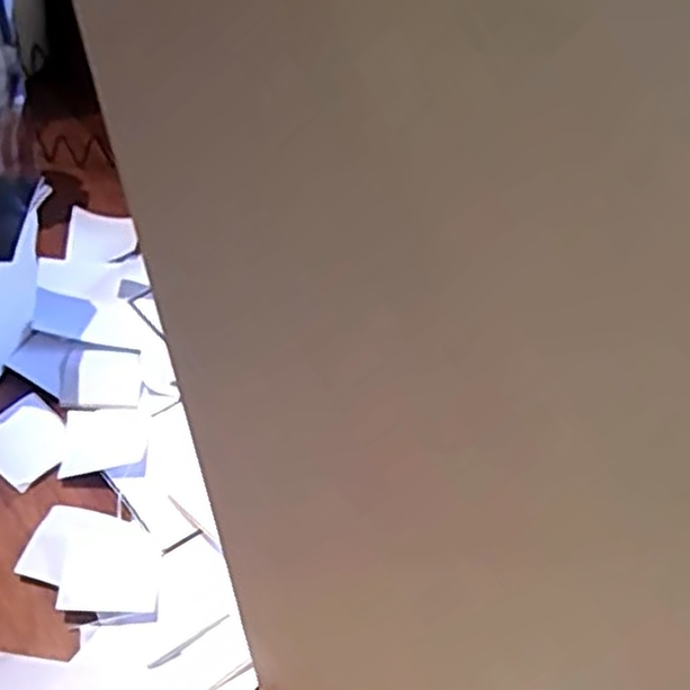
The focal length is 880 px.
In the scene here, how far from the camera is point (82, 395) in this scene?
45.7cm

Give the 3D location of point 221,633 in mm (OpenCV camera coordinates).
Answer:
(-53, 125, 365)

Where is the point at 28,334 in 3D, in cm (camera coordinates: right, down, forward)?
(-17.3, -0.7, 47.0)

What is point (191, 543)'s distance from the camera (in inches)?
15.79

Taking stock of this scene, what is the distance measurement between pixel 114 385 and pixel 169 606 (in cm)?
13.9

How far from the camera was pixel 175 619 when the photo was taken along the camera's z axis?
1.210 feet

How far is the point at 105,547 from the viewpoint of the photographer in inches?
15.42

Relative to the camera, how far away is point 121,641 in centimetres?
36.2

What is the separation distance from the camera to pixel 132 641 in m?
0.362

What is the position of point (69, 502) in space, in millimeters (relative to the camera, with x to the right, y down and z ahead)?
(-135, 76, 412)

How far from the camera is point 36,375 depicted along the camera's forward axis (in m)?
0.463

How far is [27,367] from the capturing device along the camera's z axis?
0.470m

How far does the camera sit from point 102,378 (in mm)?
465
